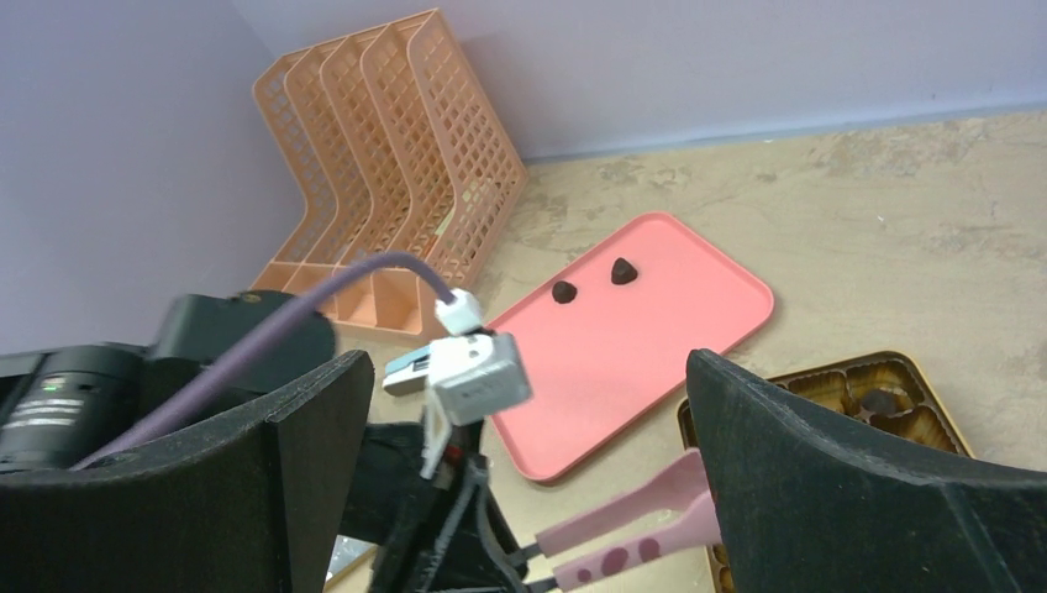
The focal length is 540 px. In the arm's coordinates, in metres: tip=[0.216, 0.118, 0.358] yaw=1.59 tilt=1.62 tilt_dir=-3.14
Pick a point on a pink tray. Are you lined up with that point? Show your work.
Pink tray: at (609, 342)
Going straight down, the gripper lands: below the image
Offset right in the image: about -0.062 m
Offset up in the image: about 0.267 m
Image right, in the arm's axes = (cos(yaw), sin(yaw)) = (cos(1.59), sin(1.59)) = (-0.019, 1.000)
Image up, in the arm's axes = (-sin(yaw), cos(yaw)) = (-1.000, -0.019)
Move = offset right * image right + offset up * image up = -0.062 * (-0.019, 1.000) + 0.267 * (-1.000, -0.019) = (-0.266, -0.067) m
Goal = tip + move = (0.216, 0.118) + (-0.266, -0.067) = (-0.050, 0.051) m
Distance to move = sqrt((-0.266)^2 + (-0.067)^2) = 0.274 m
Lined up (within 0.02 m)? 0.274 >= 0.02, so no
